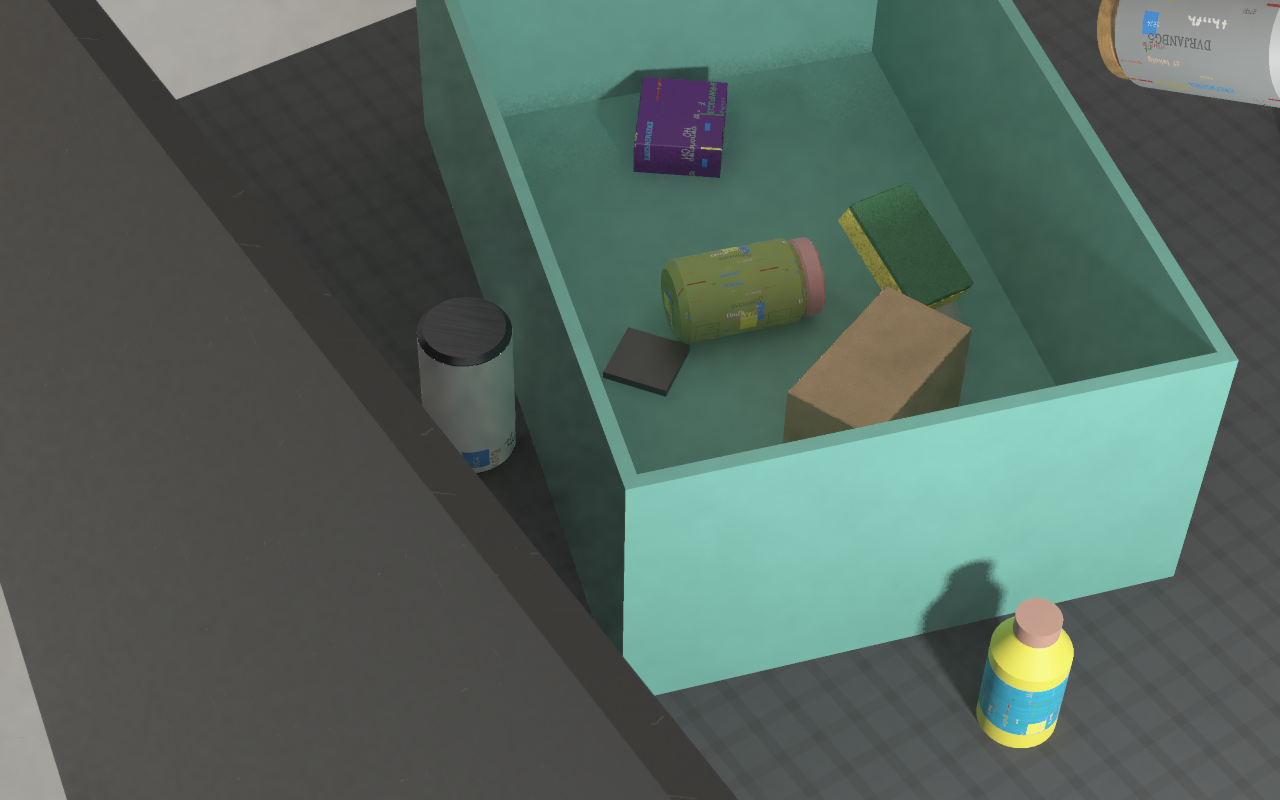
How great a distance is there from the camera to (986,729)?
5.018 ft

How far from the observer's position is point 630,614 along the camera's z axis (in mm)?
1474

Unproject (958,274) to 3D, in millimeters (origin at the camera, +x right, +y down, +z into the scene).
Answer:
(236, -93, 1722)

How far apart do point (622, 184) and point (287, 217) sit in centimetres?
27.0

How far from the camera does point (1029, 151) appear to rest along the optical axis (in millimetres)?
1699

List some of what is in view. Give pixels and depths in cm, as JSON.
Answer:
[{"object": "can", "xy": [469, 378], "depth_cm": 159.6}, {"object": "bottle", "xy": [1025, 676], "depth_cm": 147.0}]

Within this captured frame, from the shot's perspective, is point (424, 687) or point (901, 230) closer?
point (424, 687)

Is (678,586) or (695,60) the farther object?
(695,60)

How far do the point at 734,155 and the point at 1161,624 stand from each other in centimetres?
54.8

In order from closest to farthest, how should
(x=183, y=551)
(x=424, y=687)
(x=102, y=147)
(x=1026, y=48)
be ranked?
(x=424, y=687) → (x=102, y=147) → (x=183, y=551) → (x=1026, y=48)

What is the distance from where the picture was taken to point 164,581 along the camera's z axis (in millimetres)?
1493

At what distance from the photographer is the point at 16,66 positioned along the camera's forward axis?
1.245 meters

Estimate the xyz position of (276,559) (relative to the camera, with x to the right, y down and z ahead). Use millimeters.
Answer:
(-187, 82, 1200)

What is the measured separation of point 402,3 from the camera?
3.459 m

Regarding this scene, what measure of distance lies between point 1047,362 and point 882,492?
0.340m

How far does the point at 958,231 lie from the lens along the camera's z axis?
1850 millimetres

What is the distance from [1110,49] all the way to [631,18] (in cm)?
46.7

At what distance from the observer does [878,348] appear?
163.7cm
